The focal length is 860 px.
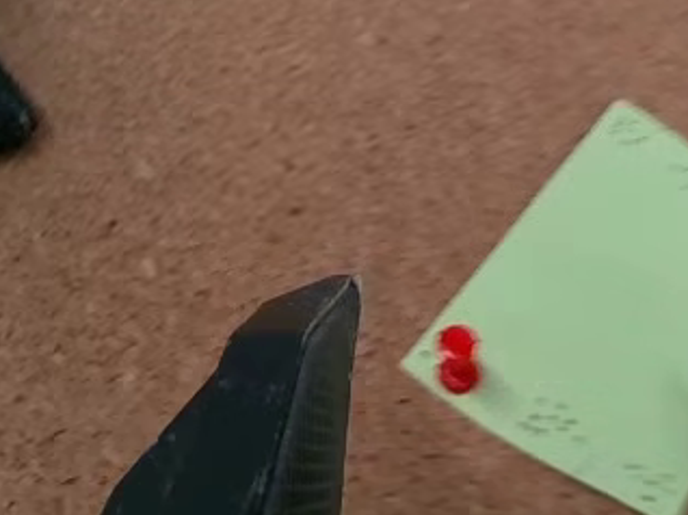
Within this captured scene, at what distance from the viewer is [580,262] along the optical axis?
16.0 centimetres

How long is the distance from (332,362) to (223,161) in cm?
9.7

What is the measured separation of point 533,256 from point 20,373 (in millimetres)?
93

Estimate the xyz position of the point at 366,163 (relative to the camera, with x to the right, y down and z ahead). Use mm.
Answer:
(5, -20, 178)

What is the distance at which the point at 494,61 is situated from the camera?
194 mm

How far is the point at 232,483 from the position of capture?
2.65 inches

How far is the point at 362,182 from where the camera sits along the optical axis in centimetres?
17.5

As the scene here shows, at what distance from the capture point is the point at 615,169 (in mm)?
172

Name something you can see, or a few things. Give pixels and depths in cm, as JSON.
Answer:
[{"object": "red-headed pushpin", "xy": [455, 358], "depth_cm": 14.3}]

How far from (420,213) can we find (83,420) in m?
0.07

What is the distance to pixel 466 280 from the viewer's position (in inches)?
6.29

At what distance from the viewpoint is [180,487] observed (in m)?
0.07

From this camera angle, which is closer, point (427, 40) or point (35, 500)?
point (35, 500)

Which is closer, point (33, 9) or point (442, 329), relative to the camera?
point (442, 329)

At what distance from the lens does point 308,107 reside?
0.618 feet

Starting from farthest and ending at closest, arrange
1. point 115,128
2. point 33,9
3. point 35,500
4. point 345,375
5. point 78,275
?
point 33,9
point 115,128
point 78,275
point 35,500
point 345,375

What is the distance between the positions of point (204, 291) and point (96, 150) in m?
0.04

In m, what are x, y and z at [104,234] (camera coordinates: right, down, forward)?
(-0.045, -0.005, 0.171)
